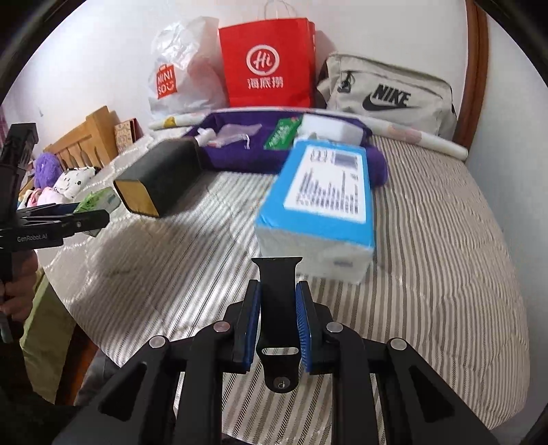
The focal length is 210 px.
**Question:** Can you tell how far point 140,152 is from the camera (inches)? No need to be exact.
**Answer:** 17 inches.

**Question:** Can you tell how far point 445,240 is from the camera (inches)? No need to be exact.
**Answer:** 8 inches.

**Question:** Can you tell how far the black watch strap at 279,301 is from the camera (inches)? No need to be exact.
**Answer:** 5 inches.

**Question:** Can you tell how far the blue-and-white tissue pack at 325,195 is from the camera (inches)? No need to be exact.
**Answer:** 7 inches.

**Question:** Can you tell how far the green pack at 99,200 is from the camera (inches)? No need to be exact.
**Answer:** 6 inches.

